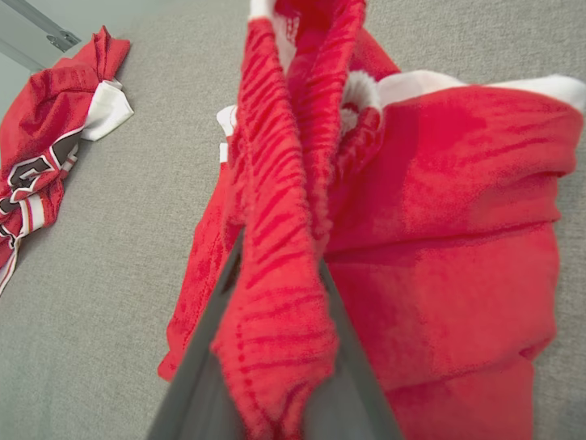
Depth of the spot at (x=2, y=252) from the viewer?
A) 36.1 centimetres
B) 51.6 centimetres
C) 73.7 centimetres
A)
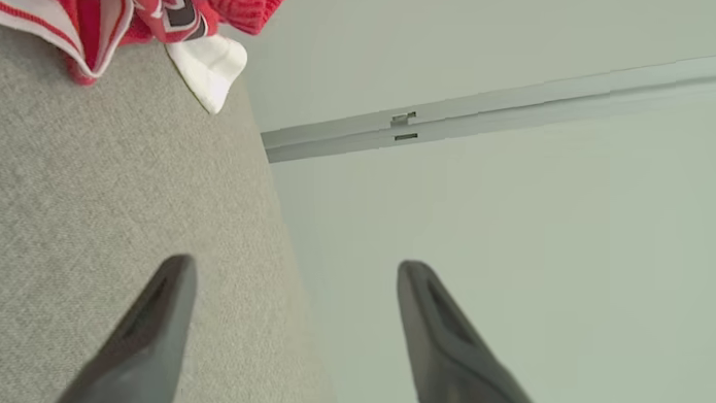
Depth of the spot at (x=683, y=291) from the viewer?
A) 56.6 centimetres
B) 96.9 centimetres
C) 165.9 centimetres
B)
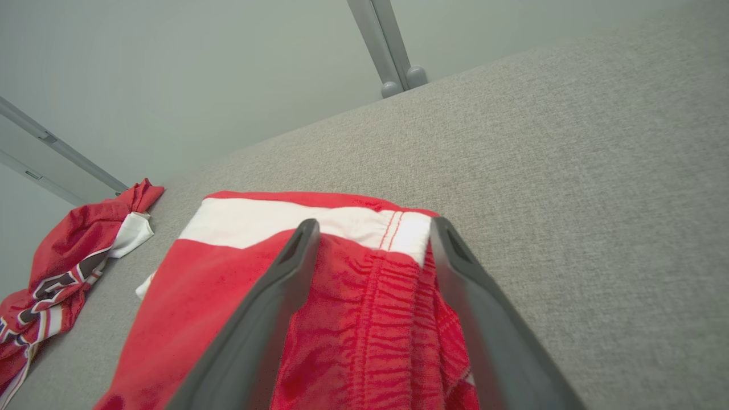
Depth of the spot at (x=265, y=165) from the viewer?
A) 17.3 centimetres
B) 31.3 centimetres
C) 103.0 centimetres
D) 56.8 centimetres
B)
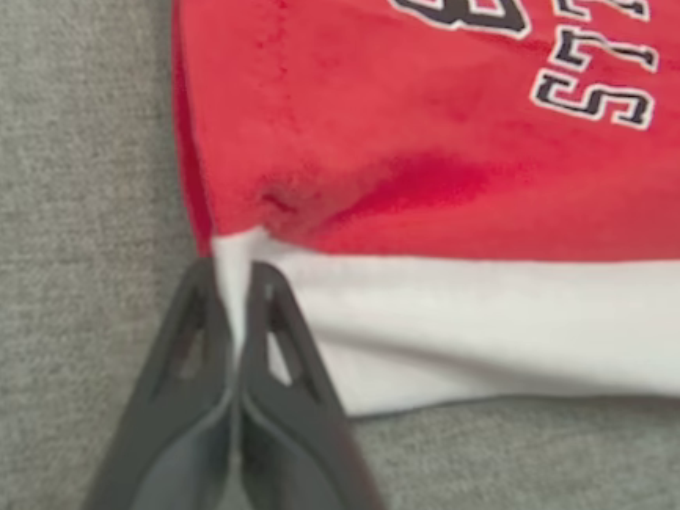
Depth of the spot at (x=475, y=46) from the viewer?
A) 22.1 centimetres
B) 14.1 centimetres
B)
